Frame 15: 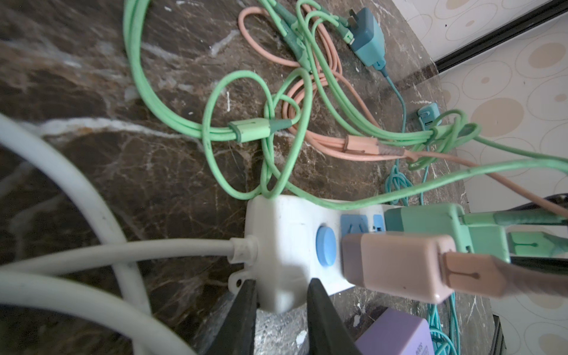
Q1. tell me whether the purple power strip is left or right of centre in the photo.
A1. right

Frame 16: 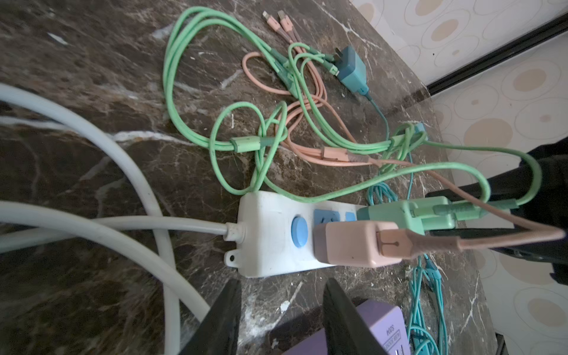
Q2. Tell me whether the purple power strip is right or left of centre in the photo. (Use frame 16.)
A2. right

